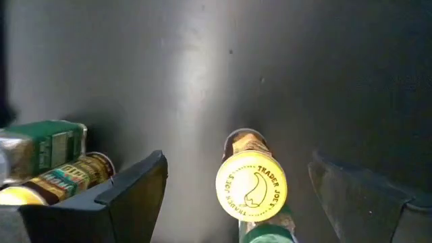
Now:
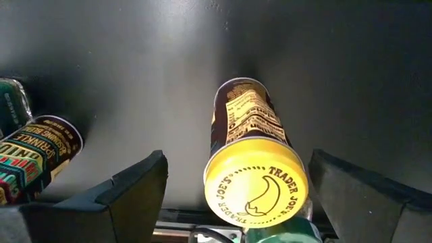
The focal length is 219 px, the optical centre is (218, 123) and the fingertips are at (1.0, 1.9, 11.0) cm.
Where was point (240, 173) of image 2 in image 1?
[239, 170]
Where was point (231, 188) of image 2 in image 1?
[233, 183]
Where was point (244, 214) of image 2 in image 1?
[244, 206]
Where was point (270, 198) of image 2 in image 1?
[260, 191]
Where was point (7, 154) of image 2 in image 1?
[68, 172]
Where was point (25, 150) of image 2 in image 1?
[80, 172]
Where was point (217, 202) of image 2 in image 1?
[225, 196]
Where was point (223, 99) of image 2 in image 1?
[231, 142]
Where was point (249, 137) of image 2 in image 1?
[246, 151]
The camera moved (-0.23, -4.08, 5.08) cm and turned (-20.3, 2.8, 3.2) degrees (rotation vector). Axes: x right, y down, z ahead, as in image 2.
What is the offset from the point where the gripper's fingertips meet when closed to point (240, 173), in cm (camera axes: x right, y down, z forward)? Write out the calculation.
Match in image 1: (239, 170)
Lens distortion: small
Without the rotation = (239, 170) rotated by (20.3, -2.8, -3.2) degrees = (228, 91)
Parallax in y = 91 - 173 = -82 px
Pixels from centre = 91 - 123 = -32 px
Depth = (focal length × move down - pixels from centre × move ahead) / parallax = (219 × (-4.08) - (-32) × 5.08) / (-82) = (-893.52 - (-162.56)) / (-82) = -730.96 / (-82) = 8.9 cm
Right of the camera = (x - centre x) × depth / focal length = (240 - 218) × 8.9 / 219 = 0.9 cm
Down from the camera = (y - centre y) × depth / focal length = (173 - 123) × 8.9 / 219 = 2.0 cm
Offset = (right, down, depth) - fingertips = (0.9, 2.0, 8.9) - (1.0, 1.9, 11.0) = (-0.1, 0.1, -2.1) cm
Between the fingers? yes
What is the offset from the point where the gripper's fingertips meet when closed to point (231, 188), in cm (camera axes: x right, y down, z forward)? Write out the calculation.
Match in image 1: (233, 183)
Lens distortion: small
Without the rotation = (233, 183) rotated by (20.3, -2.8, -3.2) degrees = (223, 103)
Parallax in y = 103 - 188 = -85 px
Pixels from centre = 103 - 123 = -20 px
Depth = (focal length × move down - pixels from centre × move ahead) / parallax = (219 × (-4.08) - (-20) × 5.08) / (-85) = (-893.52 - (-101.6)) / (-85) = -791.92 / (-85) = 9.3 cm
Right of the camera = (x - centre x) × depth / focal length = (231 - 218) × 9.3 / 219 = 0.6 cm
Down from the camera = (y - centre y) × depth / focal length = (188 - 123) × 9.3 / 219 = 2.8 cm
Offset = (right, down, depth) - fingertips = (0.6, 2.8, 9.3) - (1.0, 1.9, 11.0) = (-0.4, 0.9, -1.7) cm
Between the fingers? yes
